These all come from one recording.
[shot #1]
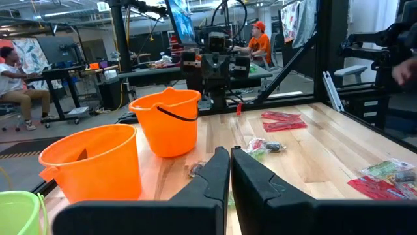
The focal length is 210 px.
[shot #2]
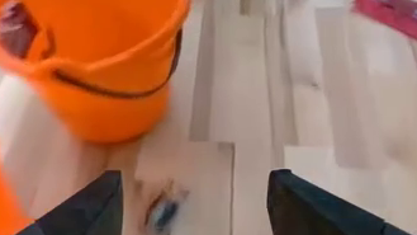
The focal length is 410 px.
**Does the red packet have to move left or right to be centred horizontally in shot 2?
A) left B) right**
B

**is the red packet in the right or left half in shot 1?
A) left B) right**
B

